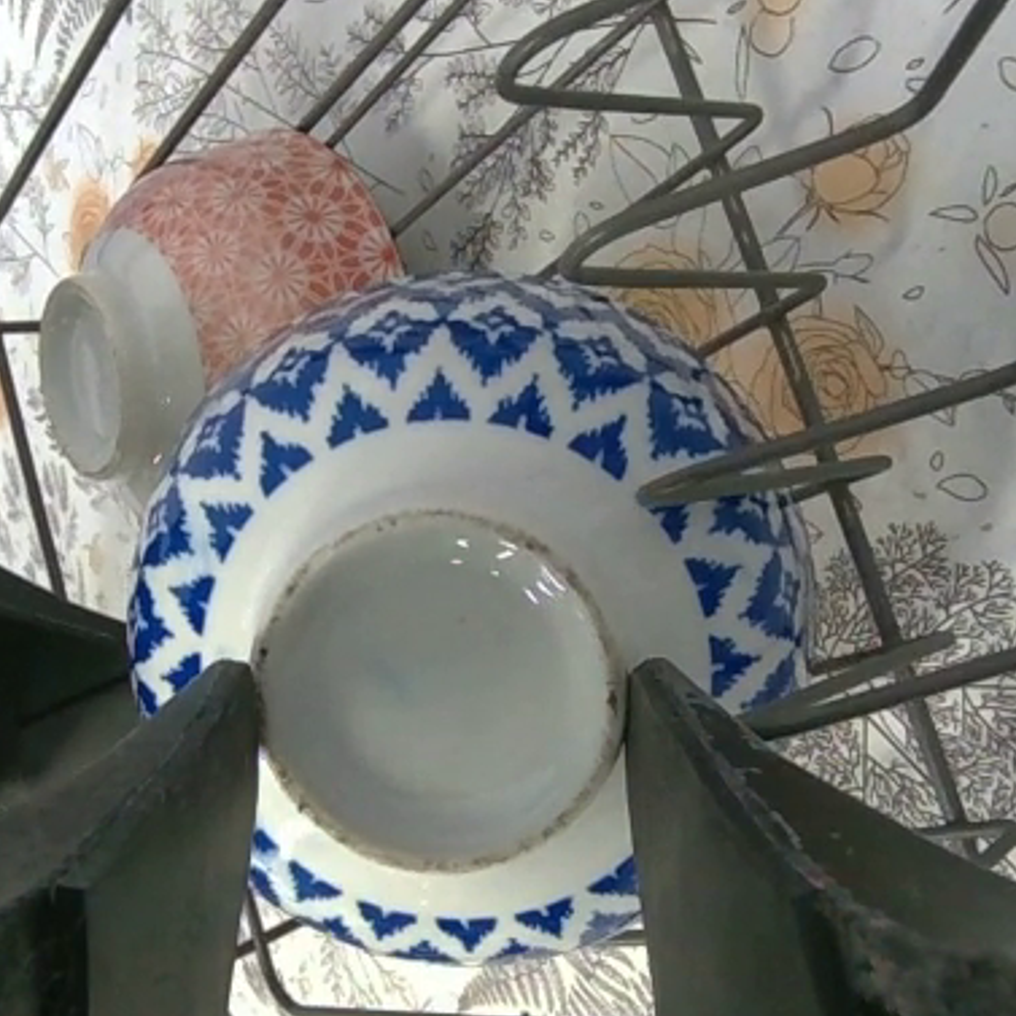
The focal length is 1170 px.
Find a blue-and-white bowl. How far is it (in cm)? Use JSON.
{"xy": [410, 551], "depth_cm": 14.3}
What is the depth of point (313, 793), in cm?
14.7
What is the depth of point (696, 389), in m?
0.17
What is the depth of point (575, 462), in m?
0.15
